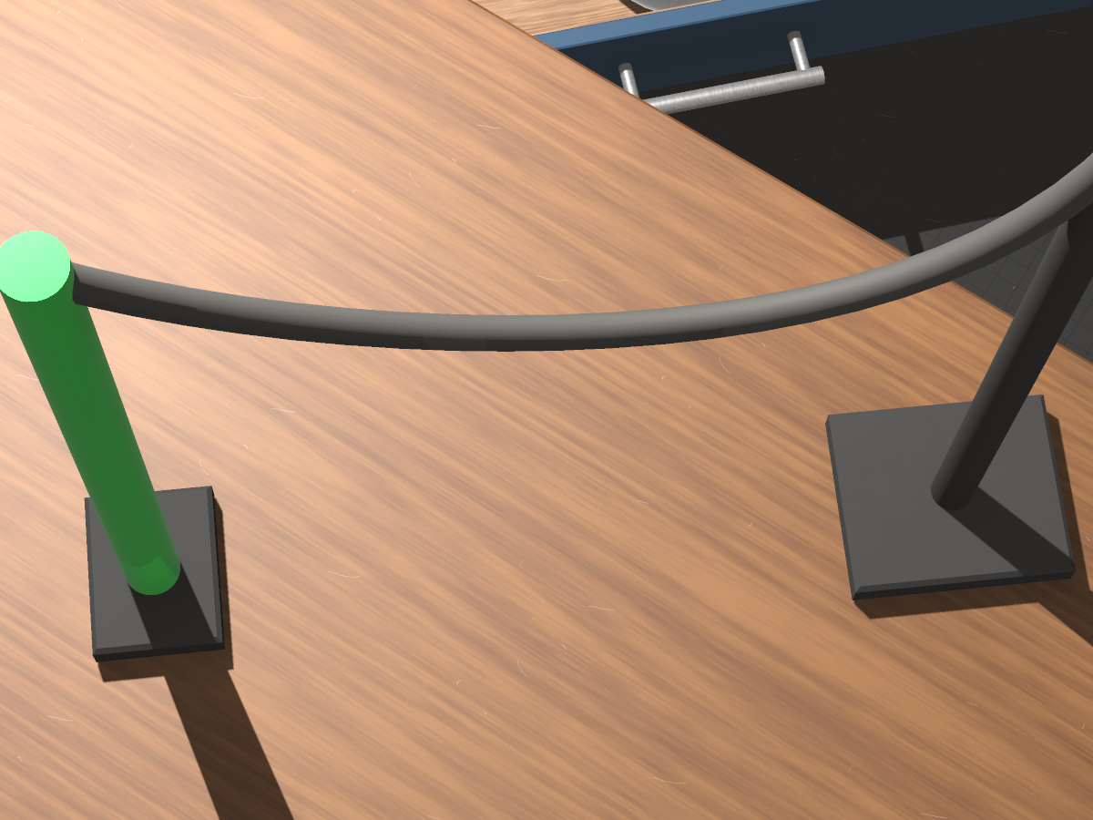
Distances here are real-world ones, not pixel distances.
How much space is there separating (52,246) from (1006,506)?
0.464 m

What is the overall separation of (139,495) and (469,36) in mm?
311

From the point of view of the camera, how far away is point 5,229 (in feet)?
3.791

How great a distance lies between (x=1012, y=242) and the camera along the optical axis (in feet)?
2.789

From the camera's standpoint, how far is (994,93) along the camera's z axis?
6.185 ft

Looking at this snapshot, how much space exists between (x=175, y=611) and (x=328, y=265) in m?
0.169

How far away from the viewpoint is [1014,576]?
1099 mm

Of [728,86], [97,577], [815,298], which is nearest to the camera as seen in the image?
[815,298]

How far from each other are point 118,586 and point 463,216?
220 millimetres

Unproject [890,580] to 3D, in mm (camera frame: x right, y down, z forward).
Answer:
(140, 69, 1095)

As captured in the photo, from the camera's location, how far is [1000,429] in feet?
3.325

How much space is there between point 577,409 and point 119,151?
0.230 metres

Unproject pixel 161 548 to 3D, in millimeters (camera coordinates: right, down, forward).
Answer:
(-149, 53, 1042)

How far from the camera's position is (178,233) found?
1.157 meters

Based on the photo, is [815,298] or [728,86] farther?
[728,86]

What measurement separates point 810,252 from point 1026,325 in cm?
24.5

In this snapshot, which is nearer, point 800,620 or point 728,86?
point 800,620

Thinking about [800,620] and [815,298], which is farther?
[800,620]

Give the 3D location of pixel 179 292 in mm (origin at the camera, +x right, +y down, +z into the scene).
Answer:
(-113, -36, 832)

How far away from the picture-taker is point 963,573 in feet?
3.598

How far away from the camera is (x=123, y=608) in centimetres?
108.4

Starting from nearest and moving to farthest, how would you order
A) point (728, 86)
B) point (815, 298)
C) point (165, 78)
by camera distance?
point (815, 298)
point (165, 78)
point (728, 86)

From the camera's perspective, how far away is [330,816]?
3.516 feet
